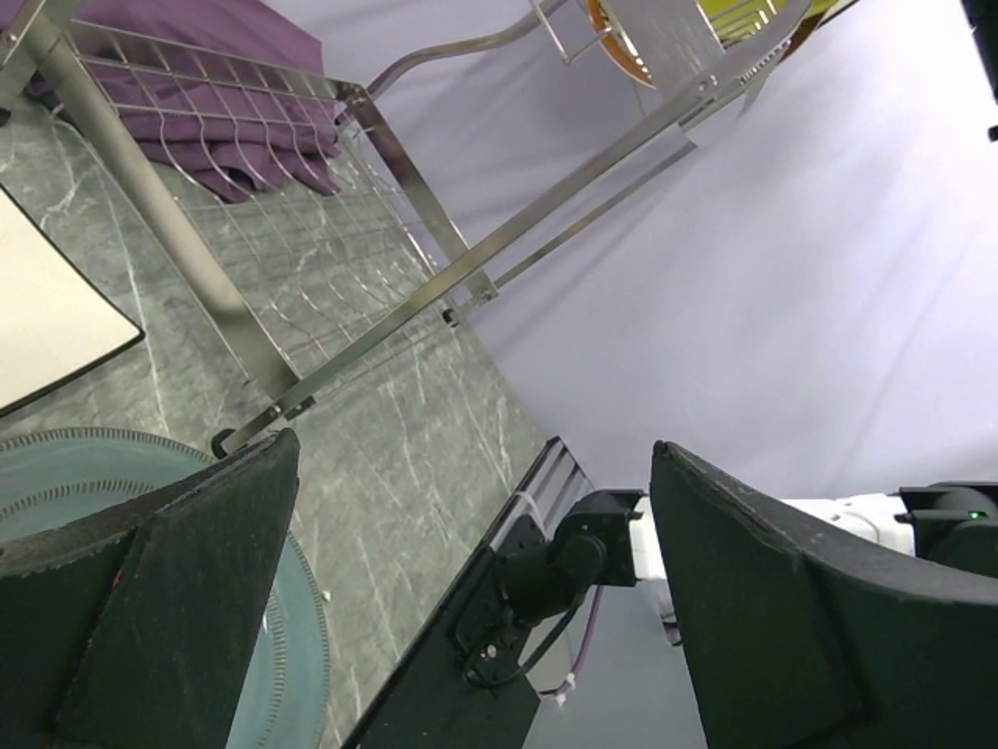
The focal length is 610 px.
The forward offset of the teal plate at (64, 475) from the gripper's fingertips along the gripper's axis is 6.4 centimetres.
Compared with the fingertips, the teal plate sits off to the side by 20.2 centimetres to the left.
